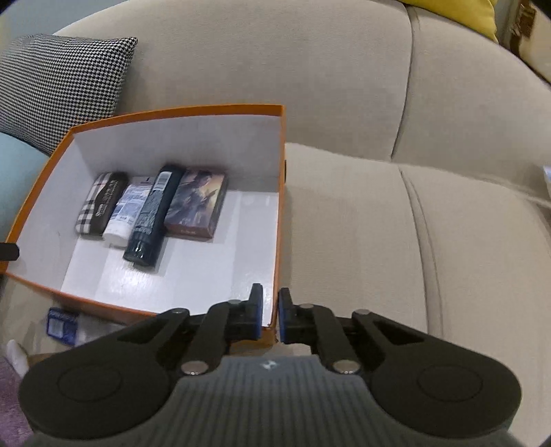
Locate the orange box with one point. Write 'None' for anything that's not in the picture.
Answer: x=172, y=113
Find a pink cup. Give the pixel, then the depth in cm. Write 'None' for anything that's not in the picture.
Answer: None
